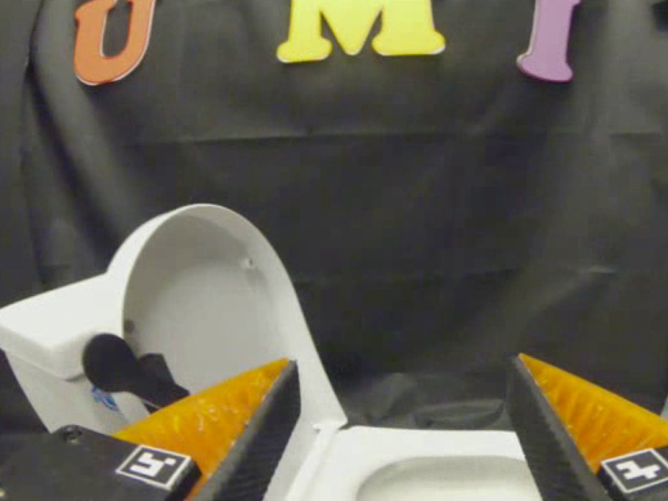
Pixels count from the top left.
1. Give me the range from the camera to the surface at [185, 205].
Maybe 101.5 centimeters.
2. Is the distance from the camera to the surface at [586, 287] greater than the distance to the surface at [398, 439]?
yep
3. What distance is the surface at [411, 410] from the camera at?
Maybe 115.8 centimeters.
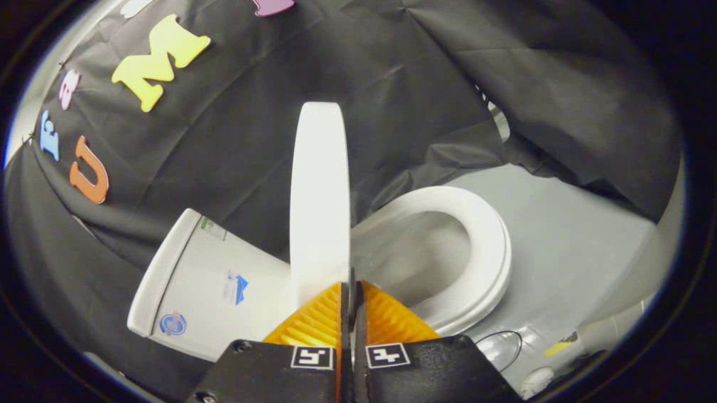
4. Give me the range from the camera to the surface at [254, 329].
Maybe 33.1 centimeters.
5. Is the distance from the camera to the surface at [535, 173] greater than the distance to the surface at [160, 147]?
yep
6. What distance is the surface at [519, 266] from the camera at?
Maybe 51.5 centimeters.
